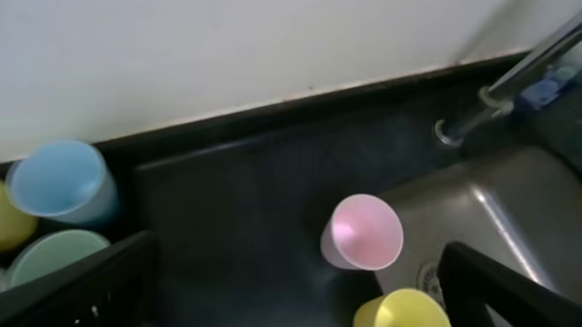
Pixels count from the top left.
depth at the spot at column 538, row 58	33.8 cm
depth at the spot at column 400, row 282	38.0 cm
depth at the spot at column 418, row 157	48.1 cm
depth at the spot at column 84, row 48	22.5 cm
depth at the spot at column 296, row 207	39.7 cm
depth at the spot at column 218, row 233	35.9 cm
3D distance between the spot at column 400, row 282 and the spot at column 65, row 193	39.8 cm
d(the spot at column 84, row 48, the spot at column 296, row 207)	28.4 cm
